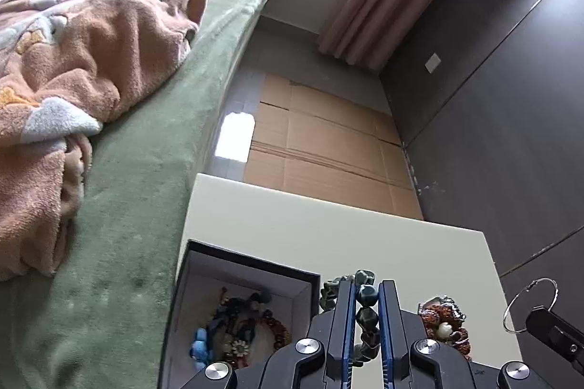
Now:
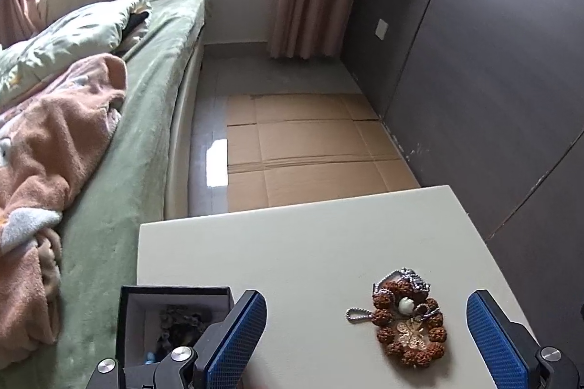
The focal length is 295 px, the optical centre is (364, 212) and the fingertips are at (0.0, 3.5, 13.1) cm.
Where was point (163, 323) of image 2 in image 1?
[222, 295]
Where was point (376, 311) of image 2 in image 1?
[425, 329]
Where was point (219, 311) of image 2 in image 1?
[283, 296]
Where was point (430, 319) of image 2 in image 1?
[461, 346]
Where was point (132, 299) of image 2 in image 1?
[190, 257]
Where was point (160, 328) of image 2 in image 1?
[218, 300]
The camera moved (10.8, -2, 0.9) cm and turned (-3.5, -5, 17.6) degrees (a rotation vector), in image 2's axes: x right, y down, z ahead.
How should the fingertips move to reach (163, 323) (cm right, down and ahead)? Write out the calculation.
Match in image 1: (222, 295)
Lens distortion: too large to triangulate
Depth ≈ 20.5 cm
Right of the camera ≈ -18.1 cm
Down from the camera ≈ 10.0 cm
From the fingertips = (right, down, depth) - fingertips = (-18.1, 10.0, 20.5) - (0.0, 3.5, 13.1) = (-18.1, 6.5, 7.4) cm
If I closed now, would that point be between the fingertips? no
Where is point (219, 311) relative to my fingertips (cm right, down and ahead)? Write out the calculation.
Match in image 1: (283, 296)
Lens distortion: too large to triangulate
Depth ≈ 24.5 cm
Right of the camera ≈ -13.8 cm
Down from the camera ≈ 9.4 cm
From the fingertips = (right, down, depth) - fingertips = (-13.8, 9.4, 24.5) - (0.0, 3.5, 13.1) = (-13.8, 5.9, 11.4) cm
If I closed now, would that point be between the fingertips? no
